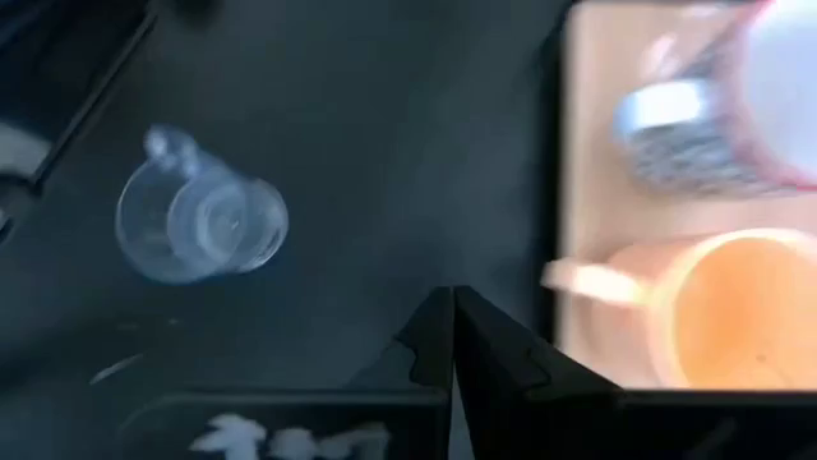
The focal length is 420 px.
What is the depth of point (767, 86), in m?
0.16
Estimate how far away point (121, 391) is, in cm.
31.4
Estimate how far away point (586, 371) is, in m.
0.06
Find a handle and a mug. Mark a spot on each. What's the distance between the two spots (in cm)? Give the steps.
Handle: pixel (589, 280), depth: about 18.7 cm
Mug: pixel (744, 270), depth: about 18.8 cm
Gap in the image plane: about 7.3 cm
Depth gap = 18.8 - 18.7 = 0.1 cm
Straight-line distance = sqrt(gap in the image plane^2 + depth gap^2) = sqrt(7.3^2 + 0.1^2) = 7.3 cm
